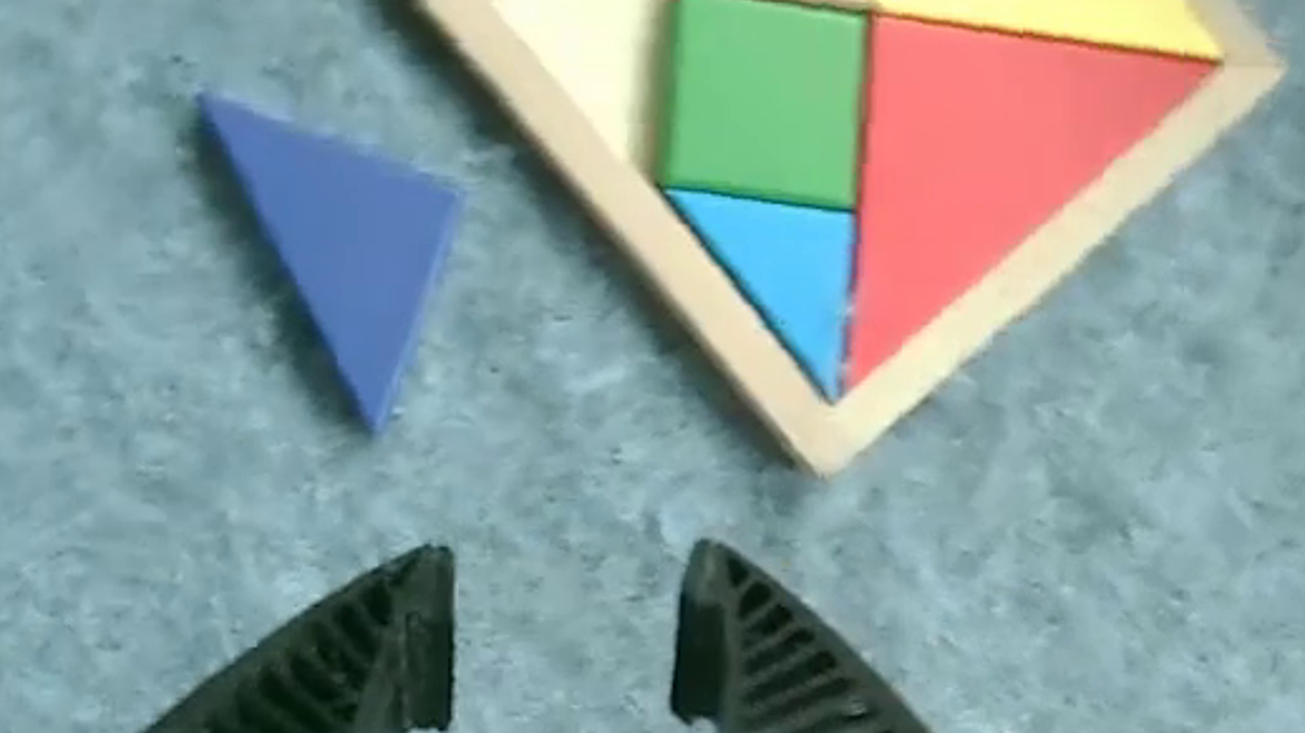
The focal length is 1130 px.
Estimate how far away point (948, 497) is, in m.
0.21
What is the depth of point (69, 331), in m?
0.20
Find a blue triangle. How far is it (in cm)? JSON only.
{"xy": [356, 225], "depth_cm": 19.1}
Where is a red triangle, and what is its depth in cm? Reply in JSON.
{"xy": [993, 127], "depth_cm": 20.4}
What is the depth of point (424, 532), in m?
0.20
